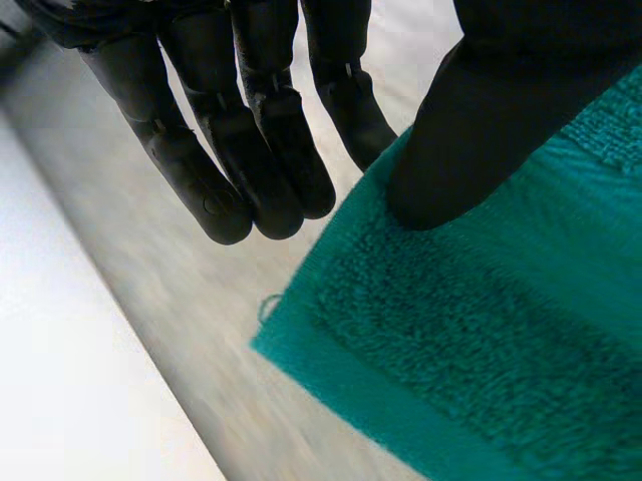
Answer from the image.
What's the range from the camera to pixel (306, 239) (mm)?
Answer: 584 mm
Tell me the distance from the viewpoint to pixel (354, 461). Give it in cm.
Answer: 48.3 cm
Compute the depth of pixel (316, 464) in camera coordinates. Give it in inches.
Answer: 19.8 in
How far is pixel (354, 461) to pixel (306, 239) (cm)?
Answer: 30.0 cm
